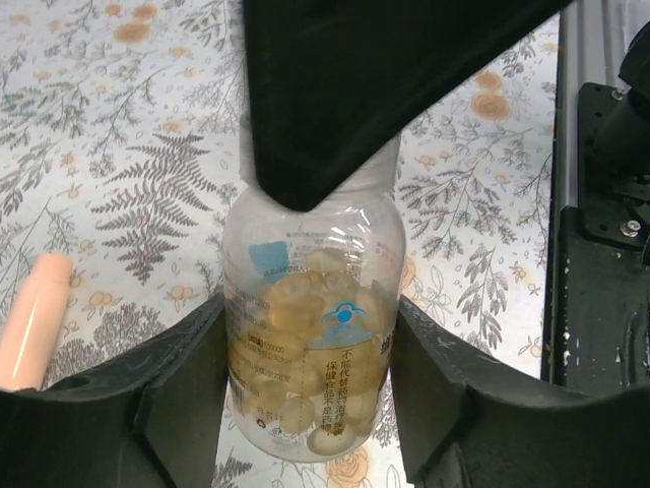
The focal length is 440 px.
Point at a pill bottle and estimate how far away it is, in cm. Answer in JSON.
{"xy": [315, 261], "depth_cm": 9.9}
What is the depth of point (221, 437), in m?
0.279
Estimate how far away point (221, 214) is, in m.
0.369
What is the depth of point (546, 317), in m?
0.328
